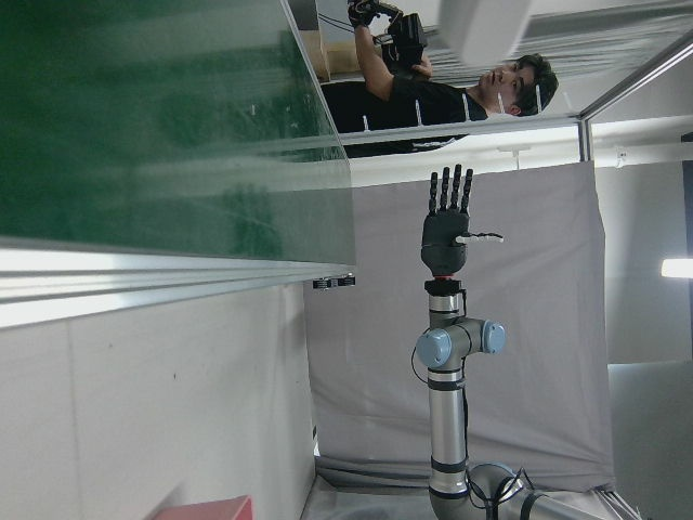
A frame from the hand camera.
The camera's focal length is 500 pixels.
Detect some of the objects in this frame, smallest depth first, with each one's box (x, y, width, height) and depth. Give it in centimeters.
black plastic part: [431, 457, 37, 17]; 111.1 cm
black plastic part: [428, 379, 37, 12]; 111.7 cm
black plastic part: [424, 278, 39, 19]; 120.8 cm
black plastic part: [337, 276, 18, 10]; 131.7 cm
gray curtain: [304, 164, 310, 327]; 155.5 cm

